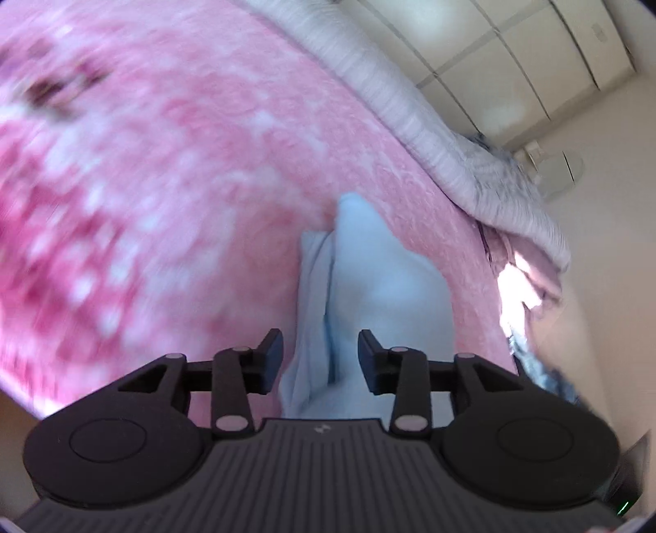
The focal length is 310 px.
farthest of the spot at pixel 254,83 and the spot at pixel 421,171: the spot at pixel 421,171
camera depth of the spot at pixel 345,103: 62.4 centimeters
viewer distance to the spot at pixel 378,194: 51.5 centimeters
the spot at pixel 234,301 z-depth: 20.7 centimeters
